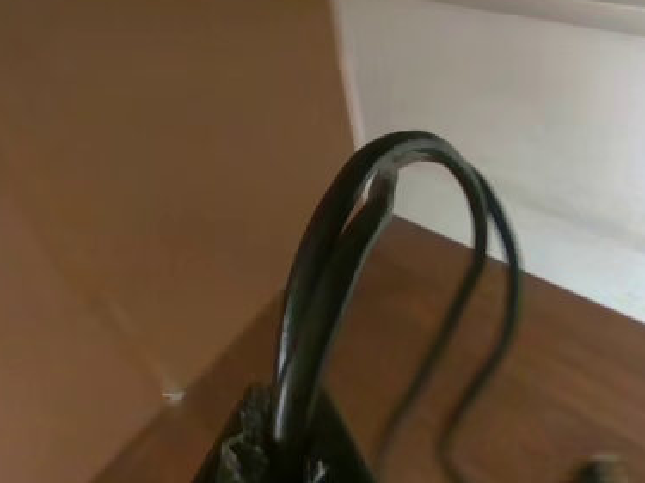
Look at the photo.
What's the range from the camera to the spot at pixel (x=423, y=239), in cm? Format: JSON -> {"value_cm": 85}
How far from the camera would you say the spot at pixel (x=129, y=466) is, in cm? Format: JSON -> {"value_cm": 68}
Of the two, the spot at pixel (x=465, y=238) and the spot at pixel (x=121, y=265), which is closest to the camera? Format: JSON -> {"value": "spot at pixel (x=121, y=265)"}
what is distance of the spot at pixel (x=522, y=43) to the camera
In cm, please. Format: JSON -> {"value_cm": 56}
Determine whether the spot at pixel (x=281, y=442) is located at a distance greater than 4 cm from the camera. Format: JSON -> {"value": true}
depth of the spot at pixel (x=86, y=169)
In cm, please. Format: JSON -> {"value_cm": 52}
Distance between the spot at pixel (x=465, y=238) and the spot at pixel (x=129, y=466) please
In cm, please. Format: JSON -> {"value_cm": 54}
